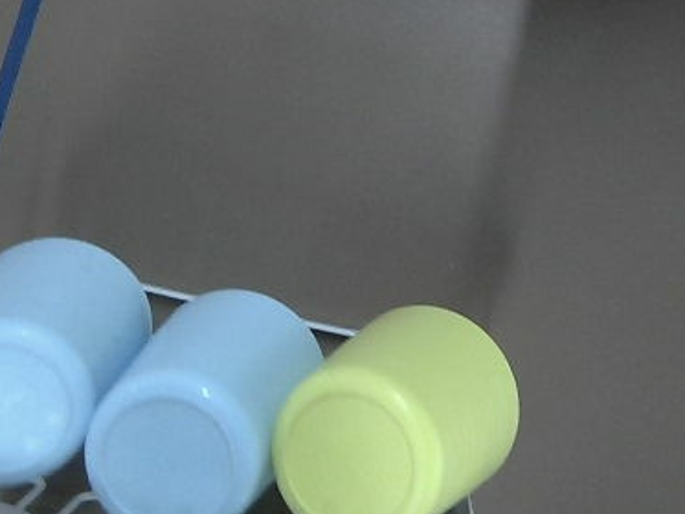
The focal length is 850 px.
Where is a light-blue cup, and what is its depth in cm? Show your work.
Position in the image: (180, 434)
Endpoints: (134, 361), (272, 470)
Span in the image = sqrt((272 - 134)^2 + (470 - 361)^2) = 176 px
Physical span ≈ 5.7 cm
Distance from the camera = focal length * physical span / span in the image = 850 * 5.7 / 176 = 27.5 cm
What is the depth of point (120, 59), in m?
0.442
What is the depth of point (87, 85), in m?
0.442
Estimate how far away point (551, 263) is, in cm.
42.2
